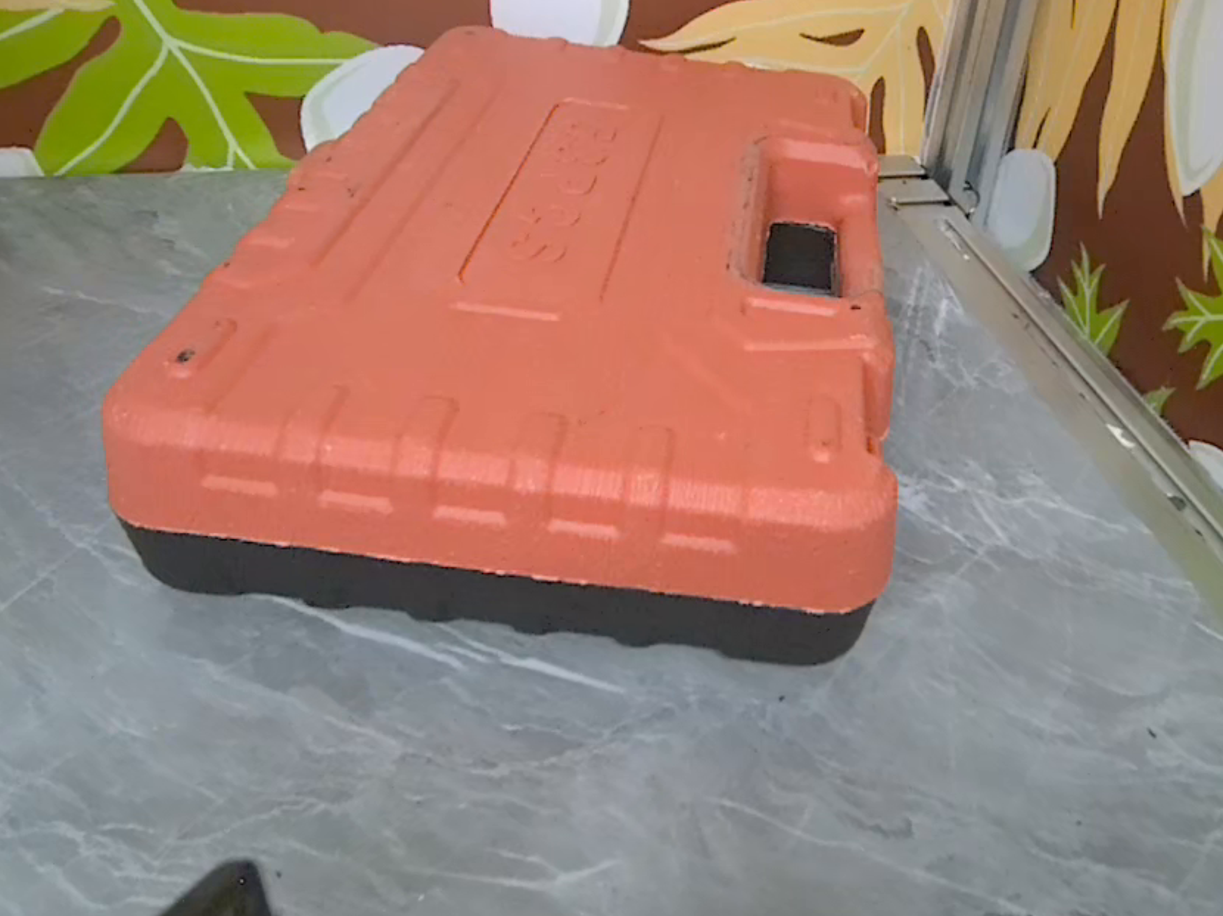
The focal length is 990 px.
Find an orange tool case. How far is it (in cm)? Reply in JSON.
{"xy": [516, 389], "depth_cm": 24.6}
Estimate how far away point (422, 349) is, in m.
0.252
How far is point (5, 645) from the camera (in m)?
0.237
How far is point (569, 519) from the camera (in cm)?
22.8
